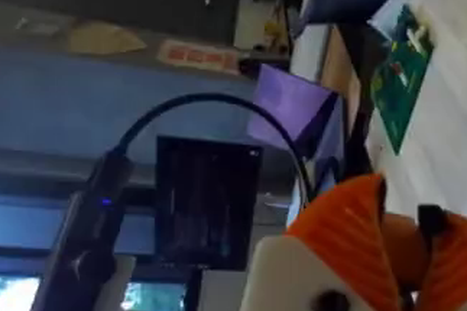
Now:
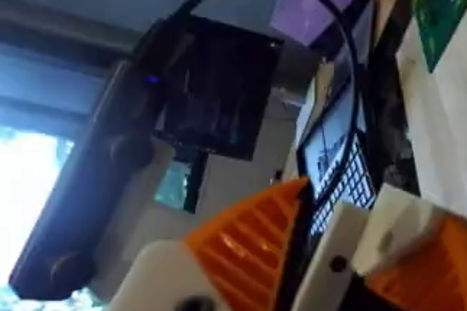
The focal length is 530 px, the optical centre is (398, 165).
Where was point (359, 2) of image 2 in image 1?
[330, 100]
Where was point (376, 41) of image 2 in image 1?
[350, 132]
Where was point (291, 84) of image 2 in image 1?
[275, 188]
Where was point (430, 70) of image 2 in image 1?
[396, 152]
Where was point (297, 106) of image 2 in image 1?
[284, 208]
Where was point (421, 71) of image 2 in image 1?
[388, 155]
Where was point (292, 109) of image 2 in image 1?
[280, 211]
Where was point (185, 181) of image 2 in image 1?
[182, 303]
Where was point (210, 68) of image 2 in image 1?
[194, 185]
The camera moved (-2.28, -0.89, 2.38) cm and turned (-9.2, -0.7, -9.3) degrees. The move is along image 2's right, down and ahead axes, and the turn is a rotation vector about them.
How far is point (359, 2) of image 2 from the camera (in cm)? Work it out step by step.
In image 1: (330, 100)
Lens distortion: small
Corrected for the turn = (330, 100) rotated by (9.2, 0.7, 9.3) degrees = (353, 1)
Disparity in x = 353 − 359 = -6 px, too small to triangulate
Depth by eye ≈ 145.4 cm
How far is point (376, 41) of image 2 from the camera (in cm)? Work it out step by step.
In image 1: (350, 132)
Lens distortion: small
Corrected for the turn = (350, 132) rotated by (9.2, 0.7, 9.3) degrees = (369, 38)
Disparity in x = 369 − 376 = -7 px, too small to triangulate
Depth by eye ≈ 131.0 cm
